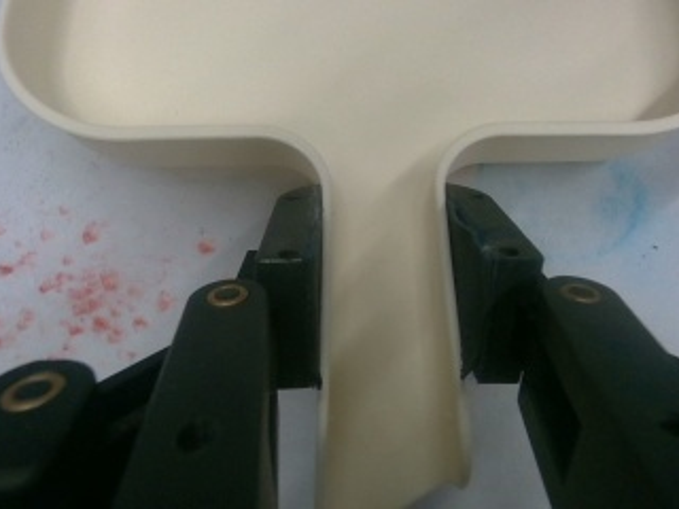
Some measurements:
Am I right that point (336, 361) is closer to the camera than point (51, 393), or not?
no
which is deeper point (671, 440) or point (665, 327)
point (665, 327)
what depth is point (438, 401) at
roughly 0.097 metres
